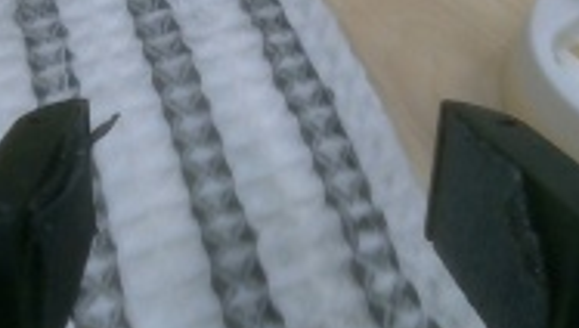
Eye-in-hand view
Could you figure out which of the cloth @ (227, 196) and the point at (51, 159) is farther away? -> I'd go with the cloth @ (227, 196).
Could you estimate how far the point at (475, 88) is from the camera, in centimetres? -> Its depth is about 20.5 centimetres.
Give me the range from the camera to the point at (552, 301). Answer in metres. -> The point at (552, 301) sits about 0.079 metres away.
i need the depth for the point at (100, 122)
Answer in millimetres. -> Looks like 190 millimetres.
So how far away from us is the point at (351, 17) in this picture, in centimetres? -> 21.5 centimetres, roughly.
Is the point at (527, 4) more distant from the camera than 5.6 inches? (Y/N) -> Y.
